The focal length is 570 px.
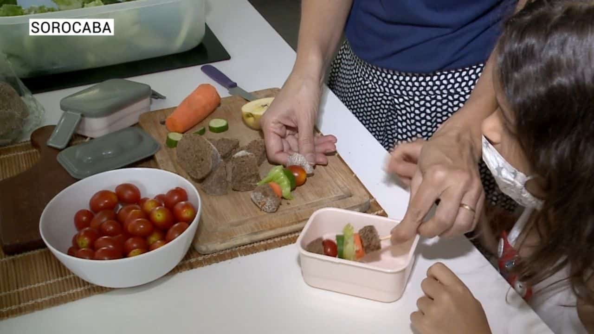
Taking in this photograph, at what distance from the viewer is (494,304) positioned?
88cm

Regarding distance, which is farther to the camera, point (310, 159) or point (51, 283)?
point (310, 159)

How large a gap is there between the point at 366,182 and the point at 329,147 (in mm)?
109

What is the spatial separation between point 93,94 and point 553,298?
104 centimetres

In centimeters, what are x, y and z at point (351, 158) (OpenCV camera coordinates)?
(12, -2, 120)

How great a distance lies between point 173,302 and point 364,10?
33.3 inches

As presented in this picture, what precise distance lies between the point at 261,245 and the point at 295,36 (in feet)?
9.06

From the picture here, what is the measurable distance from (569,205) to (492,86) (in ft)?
1.18

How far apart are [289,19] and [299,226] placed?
2.99 metres

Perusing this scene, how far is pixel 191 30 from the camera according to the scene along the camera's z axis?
1.51m

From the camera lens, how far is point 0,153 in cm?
118

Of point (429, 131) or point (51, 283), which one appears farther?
point (429, 131)

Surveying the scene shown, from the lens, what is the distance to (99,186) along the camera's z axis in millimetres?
999

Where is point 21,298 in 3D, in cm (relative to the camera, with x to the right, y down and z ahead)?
(-43, 21, 88)

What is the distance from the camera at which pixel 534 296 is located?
112cm

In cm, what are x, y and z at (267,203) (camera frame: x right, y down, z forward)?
(-5, 7, 102)

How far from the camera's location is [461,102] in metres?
1.33

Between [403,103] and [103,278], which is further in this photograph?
[403,103]

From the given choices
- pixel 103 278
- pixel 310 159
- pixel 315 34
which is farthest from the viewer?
pixel 315 34

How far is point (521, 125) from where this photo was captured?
79 cm

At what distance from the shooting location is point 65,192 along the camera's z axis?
95cm

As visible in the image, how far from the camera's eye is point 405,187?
111 cm

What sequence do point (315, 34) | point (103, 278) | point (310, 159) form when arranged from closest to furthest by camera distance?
point (103, 278), point (310, 159), point (315, 34)
